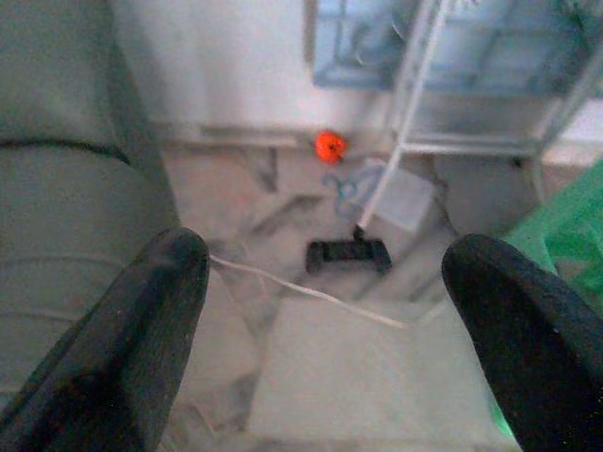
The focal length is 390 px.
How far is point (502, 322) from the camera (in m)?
0.077
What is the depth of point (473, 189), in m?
0.999
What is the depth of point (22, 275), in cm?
42.8
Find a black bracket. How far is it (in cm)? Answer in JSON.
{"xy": [348, 254], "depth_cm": 93.7}
